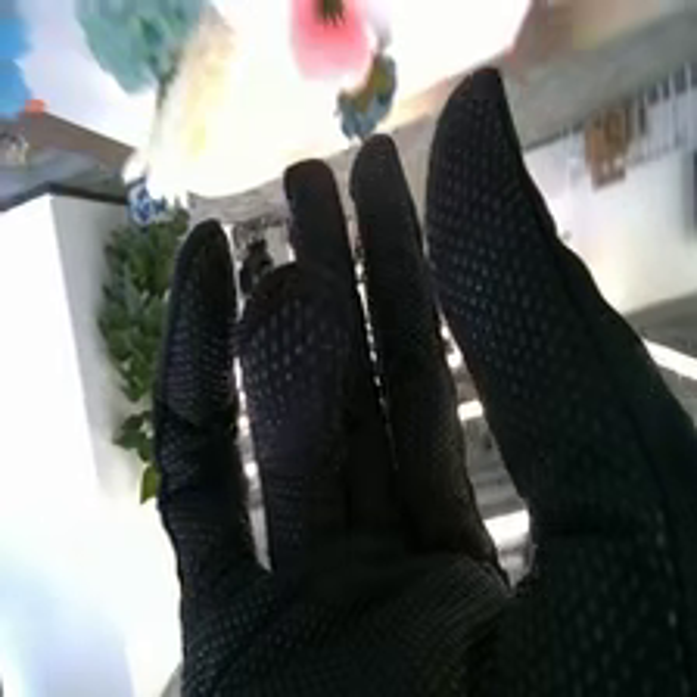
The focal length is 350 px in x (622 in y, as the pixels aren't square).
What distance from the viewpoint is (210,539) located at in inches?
3.95

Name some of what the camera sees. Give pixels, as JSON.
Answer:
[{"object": "teal flower", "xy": [138, 35]}, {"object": "cream flower", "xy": [194, 94]}, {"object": "pink flower", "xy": [315, 48]}, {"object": "blue-green bloom", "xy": [365, 98]}]
